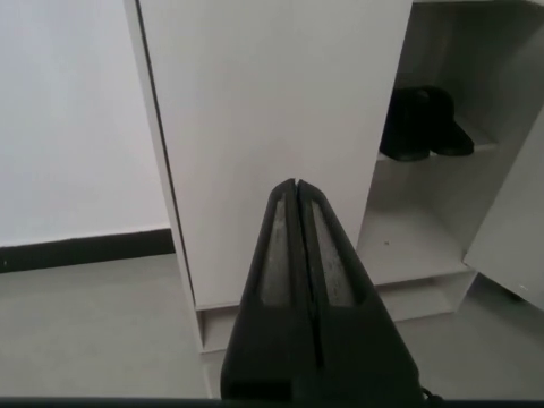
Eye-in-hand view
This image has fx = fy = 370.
Point x=423, y=150 vs point x=473, y=121: is the first one nearer the camera?
A. Yes
B. No
-> A.
Camera-to-shelf seen at x=477, y=147 range?
A. 915 mm
B. 571 mm
-> B.
Let me know how far beyond point x=377, y=73 point x=473, y=126 sits along the viewing direction.
A. 256 mm
B. 369 mm
-> A.
How much further from the lens than point x=536, y=167 is point x=469, y=255?
A. 284 mm
B. 142 mm
-> B.
Checking: how far is point x=487, y=312 from my camera right now?
A. 1250 mm
B. 750 mm
-> B.
What distance separates the shelf seen at x=477, y=147 from point x=473, y=126?
A. 98 mm
B. 68 mm
C. 47 mm
-> B.
